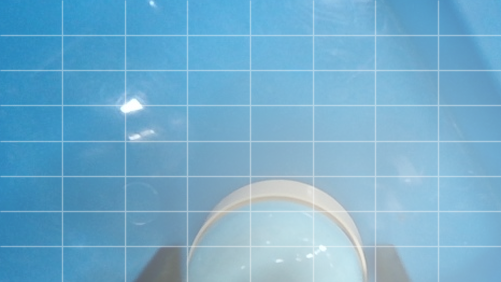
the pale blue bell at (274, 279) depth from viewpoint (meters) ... 0.12
